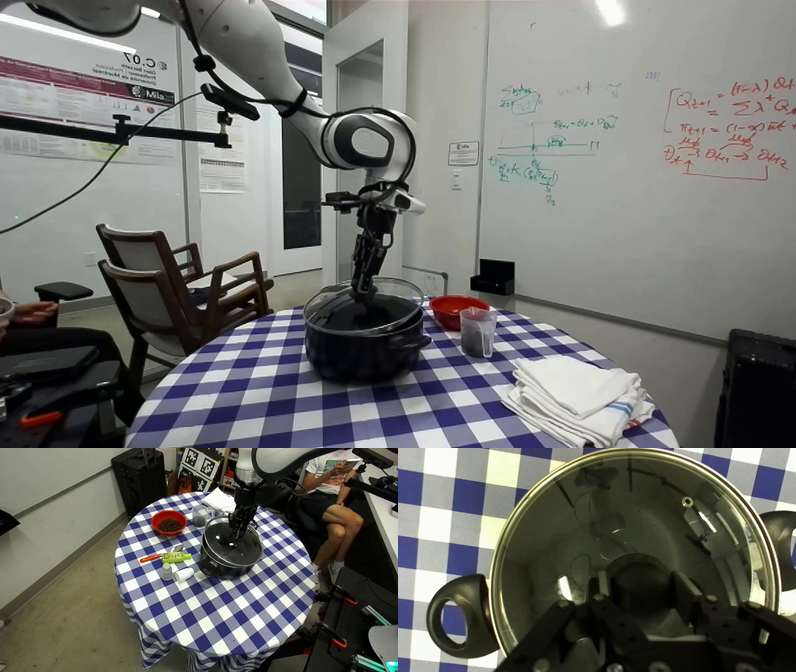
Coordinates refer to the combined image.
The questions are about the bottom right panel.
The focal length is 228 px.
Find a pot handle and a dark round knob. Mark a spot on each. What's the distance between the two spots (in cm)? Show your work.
Pot handle: pixel (468, 622), depth: about 21.9 cm
Dark round knob: pixel (642, 578), depth: about 15.3 cm
Difference in the image plane: about 16.1 cm
Depth difference = 21.9 - 15.3 = 6.6 cm
Total distance = sqrt(difference in the image plane^2 + depth difference^2) = sqrt(16.1^2 + 6.6^2) = 17.4 cm
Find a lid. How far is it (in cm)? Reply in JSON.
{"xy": [646, 519], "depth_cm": 21.3}
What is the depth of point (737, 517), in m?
0.200
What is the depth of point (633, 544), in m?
0.214
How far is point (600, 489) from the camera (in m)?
0.212
